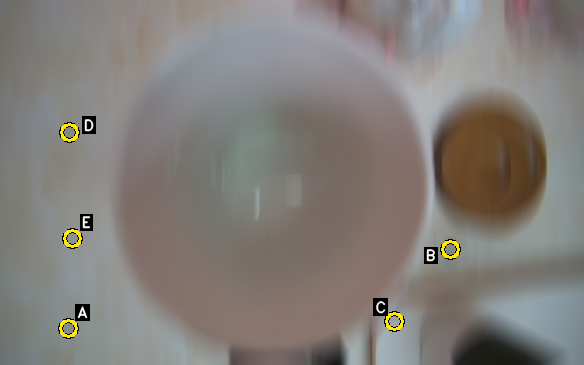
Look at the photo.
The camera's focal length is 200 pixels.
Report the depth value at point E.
Approximately 0.161 metres

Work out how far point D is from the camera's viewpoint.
Approximately 0.160 metres

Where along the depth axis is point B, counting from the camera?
Approximately 0.195 metres

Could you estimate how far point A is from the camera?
Approximately 0.161 metres

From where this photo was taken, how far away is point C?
Approximately 0.188 metres

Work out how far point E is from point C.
Approximately 0.281 metres

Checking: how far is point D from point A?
Approximately 0.145 metres

